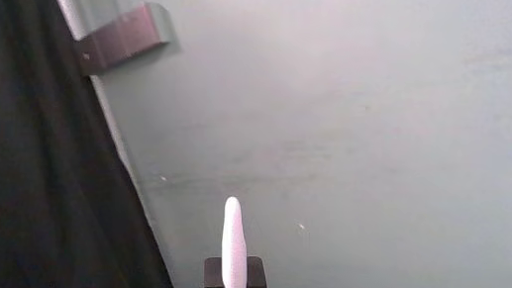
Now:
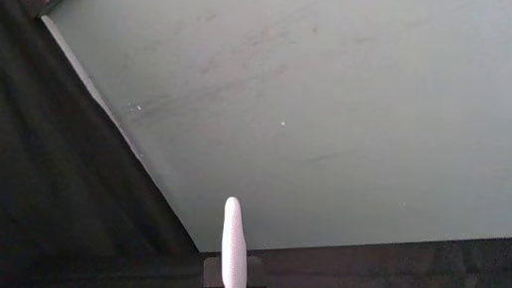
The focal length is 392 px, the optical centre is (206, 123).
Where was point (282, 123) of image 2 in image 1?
[301, 226]
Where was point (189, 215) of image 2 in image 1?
out of view
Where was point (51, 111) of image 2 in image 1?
[80, 164]
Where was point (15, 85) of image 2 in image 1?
[52, 134]
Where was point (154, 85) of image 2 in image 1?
[184, 162]
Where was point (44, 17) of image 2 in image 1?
[94, 77]
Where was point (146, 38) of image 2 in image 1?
[187, 118]
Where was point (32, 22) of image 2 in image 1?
[82, 78]
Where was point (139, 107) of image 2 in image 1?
[163, 178]
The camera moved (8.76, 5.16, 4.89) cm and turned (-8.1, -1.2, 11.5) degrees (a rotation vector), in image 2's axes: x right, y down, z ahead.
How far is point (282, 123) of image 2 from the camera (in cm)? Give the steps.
Match in image 1: (301, 226)
Lens distortion: small
With the camera's turn undone = (301, 226) rotated by (8.1, 1.2, -11.5) degrees = (320, 148)
Disparity in x = 320 - 282 = 38 px
Pixels from centre = 320 - 206 = 114 px
Depth = (focal length · move right - pixels from centre · move ahead) / disparity = (392 · 8.76 - 114 · 4.89) / 38 = (3433.92 - 557.46) / 38 = 2876.46 / 38 = 75.7 cm
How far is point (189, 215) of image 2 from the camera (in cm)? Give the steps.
Match in image 1: out of view, so can't triangulate
Depth by eye ≈ 101.2 cm
